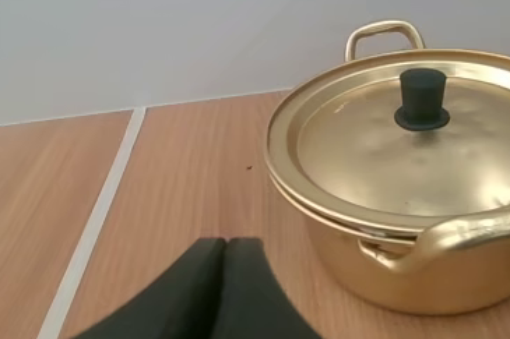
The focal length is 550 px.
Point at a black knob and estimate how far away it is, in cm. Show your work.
Position in the image: (421, 113)
Edge pixels: (421, 69), (421, 130)
Span in pixels = 130 - 69 = 61 px
Real span ~ 3.0 cm
Distance from the camera = focal length * real span / span in pixels = 550 * 3.0 / 61 = 27.0 cm
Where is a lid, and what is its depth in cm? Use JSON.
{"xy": [403, 141], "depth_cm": 26.6}
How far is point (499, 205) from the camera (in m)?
0.228
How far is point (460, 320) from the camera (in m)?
0.263
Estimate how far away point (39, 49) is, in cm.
47.4
